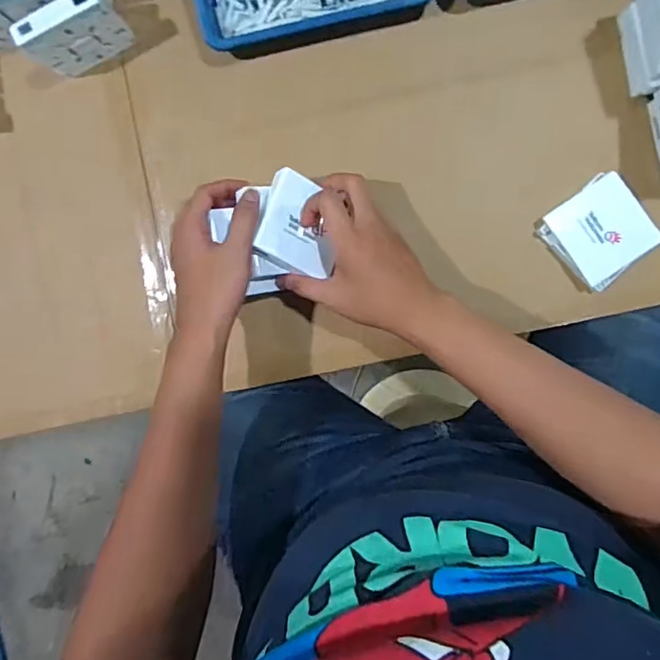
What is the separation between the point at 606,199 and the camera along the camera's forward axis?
1.669ft

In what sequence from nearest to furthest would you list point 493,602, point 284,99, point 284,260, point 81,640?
point 493,602
point 81,640
point 284,260
point 284,99

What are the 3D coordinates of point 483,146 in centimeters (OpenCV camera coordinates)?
(17.2, -20.7, 57.8)

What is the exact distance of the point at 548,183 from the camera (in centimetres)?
56.4

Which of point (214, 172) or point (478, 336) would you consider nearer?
point (478, 336)

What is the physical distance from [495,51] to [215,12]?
29.5 centimetres

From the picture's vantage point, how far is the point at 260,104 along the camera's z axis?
0.564m

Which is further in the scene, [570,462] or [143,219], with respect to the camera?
[143,219]

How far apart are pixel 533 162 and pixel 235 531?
1.628ft

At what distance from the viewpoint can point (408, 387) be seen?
4.254 ft

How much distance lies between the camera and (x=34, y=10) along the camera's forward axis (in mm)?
489

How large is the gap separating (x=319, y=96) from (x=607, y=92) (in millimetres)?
303

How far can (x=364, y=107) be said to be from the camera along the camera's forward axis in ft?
1.905

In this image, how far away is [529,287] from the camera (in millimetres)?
588

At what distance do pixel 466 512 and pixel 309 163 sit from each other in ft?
1.319

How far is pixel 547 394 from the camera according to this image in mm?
436

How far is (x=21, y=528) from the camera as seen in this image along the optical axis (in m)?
1.437

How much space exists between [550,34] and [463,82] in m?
0.098

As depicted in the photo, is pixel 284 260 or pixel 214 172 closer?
pixel 284 260

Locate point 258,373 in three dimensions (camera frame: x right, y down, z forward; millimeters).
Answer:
(-74, 42, 590)

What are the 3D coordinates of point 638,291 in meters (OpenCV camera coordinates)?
(0.320, -0.042, 0.545)

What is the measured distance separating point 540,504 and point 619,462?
0.217ft

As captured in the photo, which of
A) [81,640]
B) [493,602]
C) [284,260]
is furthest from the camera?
[284,260]
